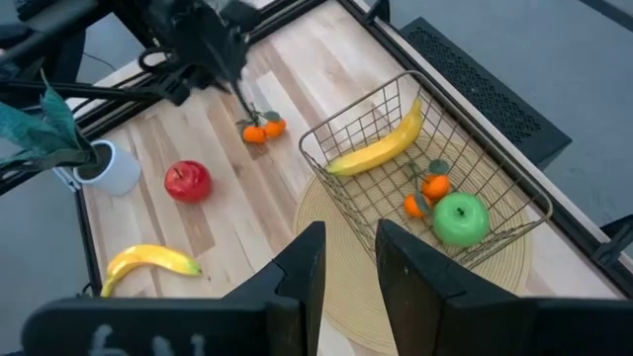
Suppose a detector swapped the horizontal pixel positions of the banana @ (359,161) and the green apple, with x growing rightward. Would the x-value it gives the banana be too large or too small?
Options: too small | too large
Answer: too large
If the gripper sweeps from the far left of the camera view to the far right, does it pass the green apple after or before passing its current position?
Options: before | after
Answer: after
